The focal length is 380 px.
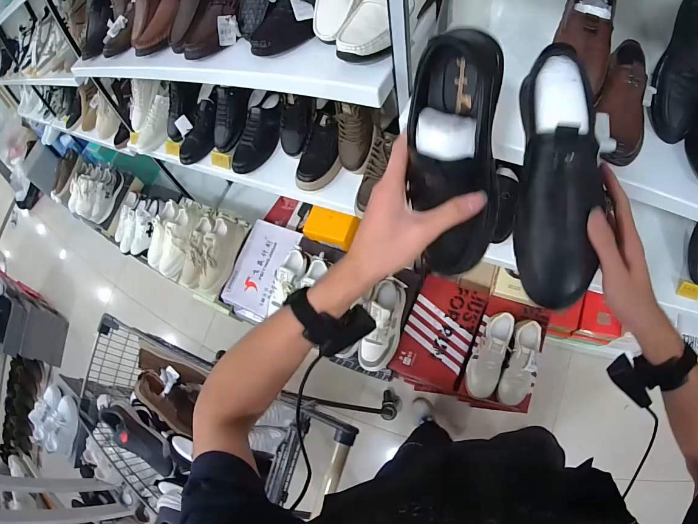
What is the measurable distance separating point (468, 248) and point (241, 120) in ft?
2.741

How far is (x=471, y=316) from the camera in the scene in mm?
1077

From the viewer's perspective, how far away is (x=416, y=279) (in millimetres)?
1145

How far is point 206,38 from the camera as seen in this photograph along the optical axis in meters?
0.583

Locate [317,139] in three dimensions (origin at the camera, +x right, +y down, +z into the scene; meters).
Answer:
(-0.087, -0.303, 0.911)

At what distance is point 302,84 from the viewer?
559 mm

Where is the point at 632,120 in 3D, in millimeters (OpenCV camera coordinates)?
(400, -202, 396)

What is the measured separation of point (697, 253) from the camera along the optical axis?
637mm

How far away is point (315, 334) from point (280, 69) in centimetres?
45.3

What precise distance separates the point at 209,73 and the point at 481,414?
1.475 meters

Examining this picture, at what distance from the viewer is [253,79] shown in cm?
59.8

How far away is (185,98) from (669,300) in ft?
5.077

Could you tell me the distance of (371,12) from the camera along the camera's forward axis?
1.594 feet

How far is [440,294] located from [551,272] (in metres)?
0.838

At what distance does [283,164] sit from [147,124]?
23.85 inches

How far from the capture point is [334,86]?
1.754ft

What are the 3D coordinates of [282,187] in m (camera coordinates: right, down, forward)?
(-0.184, -0.194, 0.992)

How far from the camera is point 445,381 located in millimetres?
1042
